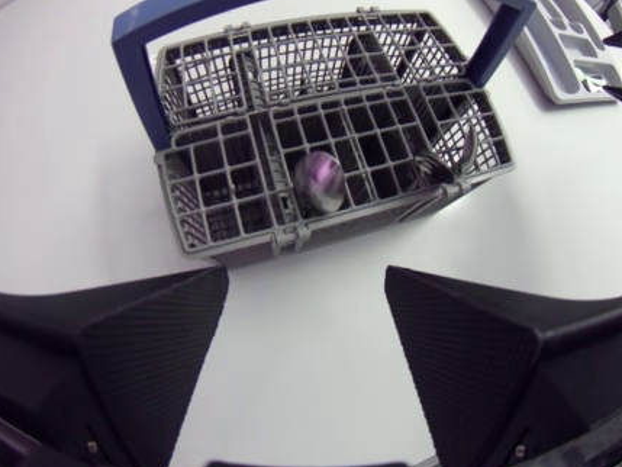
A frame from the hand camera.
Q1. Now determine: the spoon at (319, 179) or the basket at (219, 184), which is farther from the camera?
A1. Comparing the basket at (219, 184) and the spoon at (319, 179), the more distant object is the basket.

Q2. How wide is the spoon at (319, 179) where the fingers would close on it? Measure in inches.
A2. The true width of the spoon at (319, 179) is 0.9 in.

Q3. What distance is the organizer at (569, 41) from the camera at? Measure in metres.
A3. The camera is separated from the organizer at (569, 41) by 0.389 m.

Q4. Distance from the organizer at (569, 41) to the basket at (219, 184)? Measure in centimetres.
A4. The distance of the basket at (219, 184) from the organizer at (569, 41) is about 60.1 cm.

